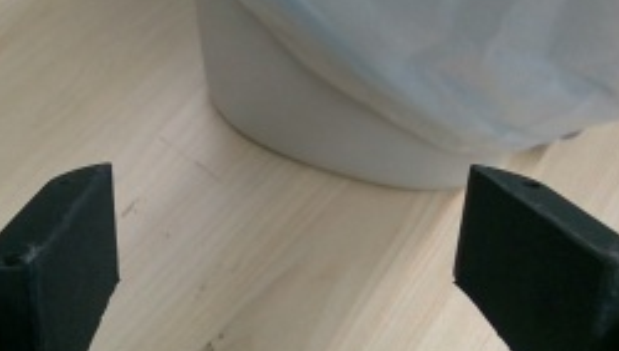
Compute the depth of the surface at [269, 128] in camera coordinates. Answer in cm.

The depth is 28.5cm.

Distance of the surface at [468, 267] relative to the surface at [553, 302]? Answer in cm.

They're about 2.7cm apart.

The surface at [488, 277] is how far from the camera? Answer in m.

Around 0.100m.

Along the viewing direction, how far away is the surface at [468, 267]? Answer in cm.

Roughly 11.1cm from the viewpoint.

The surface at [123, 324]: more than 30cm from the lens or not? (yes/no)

No

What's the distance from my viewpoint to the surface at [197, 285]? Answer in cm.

Close to 26.5cm.

